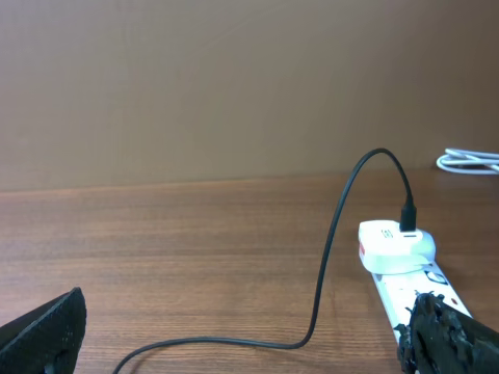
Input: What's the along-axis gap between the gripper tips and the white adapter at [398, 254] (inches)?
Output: 7.8 inches
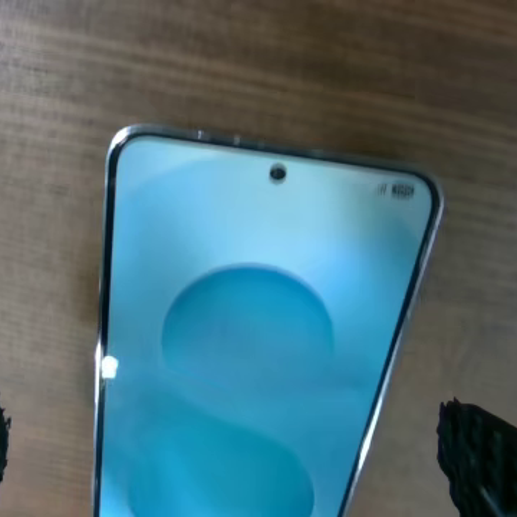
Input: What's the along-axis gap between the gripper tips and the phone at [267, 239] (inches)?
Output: 1.0 inches
